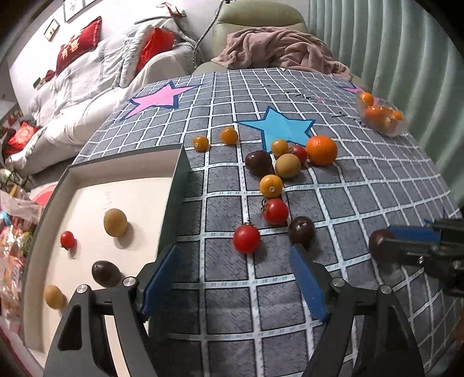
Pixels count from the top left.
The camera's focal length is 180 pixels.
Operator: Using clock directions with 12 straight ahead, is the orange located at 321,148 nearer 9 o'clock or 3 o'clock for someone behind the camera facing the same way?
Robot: 3 o'clock
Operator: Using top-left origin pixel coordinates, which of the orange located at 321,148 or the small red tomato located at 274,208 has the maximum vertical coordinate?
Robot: the small red tomato
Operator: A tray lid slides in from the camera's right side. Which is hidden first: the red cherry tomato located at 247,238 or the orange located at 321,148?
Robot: the orange
